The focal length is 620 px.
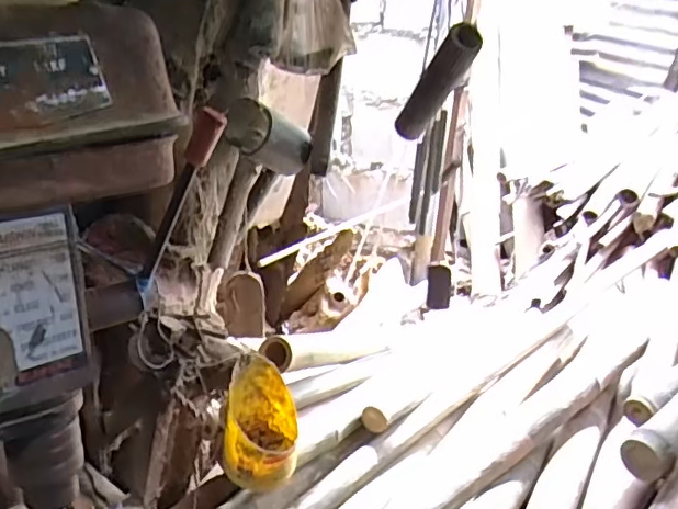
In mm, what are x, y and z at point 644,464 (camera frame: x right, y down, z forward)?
(343, 236, 692)

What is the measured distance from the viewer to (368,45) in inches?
83.50

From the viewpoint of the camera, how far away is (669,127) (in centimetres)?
259.1

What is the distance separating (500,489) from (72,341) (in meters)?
0.732

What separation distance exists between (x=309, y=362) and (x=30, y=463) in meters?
0.680

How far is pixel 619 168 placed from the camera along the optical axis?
2123 millimetres

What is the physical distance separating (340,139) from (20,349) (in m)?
2.035

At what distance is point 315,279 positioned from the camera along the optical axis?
152.9 centimetres

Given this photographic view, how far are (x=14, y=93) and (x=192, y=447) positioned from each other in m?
0.745

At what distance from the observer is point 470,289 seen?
2311 millimetres

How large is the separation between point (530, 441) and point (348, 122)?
1547 millimetres

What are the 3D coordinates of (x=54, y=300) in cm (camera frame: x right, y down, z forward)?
(-15.1, 2.4, 32.8)

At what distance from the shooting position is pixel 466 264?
245.5cm

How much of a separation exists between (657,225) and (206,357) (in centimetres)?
159.4

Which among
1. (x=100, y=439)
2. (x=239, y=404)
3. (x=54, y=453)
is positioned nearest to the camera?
(x=54, y=453)

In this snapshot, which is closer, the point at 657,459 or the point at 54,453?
the point at 54,453

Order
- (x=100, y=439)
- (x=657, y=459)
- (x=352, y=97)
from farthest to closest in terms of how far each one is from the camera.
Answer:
(x=352, y=97) → (x=100, y=439) → (x=657, y=459)

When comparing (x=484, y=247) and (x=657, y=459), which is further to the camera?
(x=484, y=247)

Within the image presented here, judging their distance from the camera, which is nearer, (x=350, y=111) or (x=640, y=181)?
(x=640, y=181)

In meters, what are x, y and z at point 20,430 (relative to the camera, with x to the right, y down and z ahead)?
(-0.172, 0.095, 0.333)

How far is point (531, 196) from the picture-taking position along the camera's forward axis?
7.001 ft

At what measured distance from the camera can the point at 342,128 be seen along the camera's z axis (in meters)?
2.271

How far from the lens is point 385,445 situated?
101.8cm
